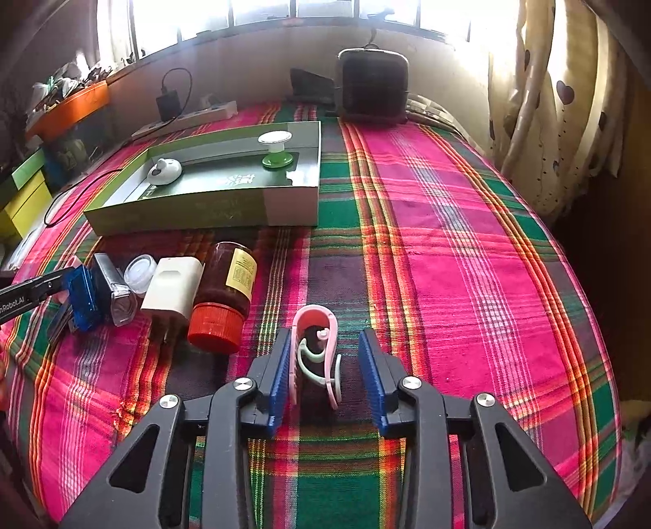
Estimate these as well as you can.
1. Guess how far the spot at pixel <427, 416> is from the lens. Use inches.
2.4
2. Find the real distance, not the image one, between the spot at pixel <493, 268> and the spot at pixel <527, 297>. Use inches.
1.4
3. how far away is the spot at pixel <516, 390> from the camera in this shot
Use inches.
4.0
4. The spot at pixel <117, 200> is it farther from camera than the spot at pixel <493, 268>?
yes
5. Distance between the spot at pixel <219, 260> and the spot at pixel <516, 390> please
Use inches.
7.3
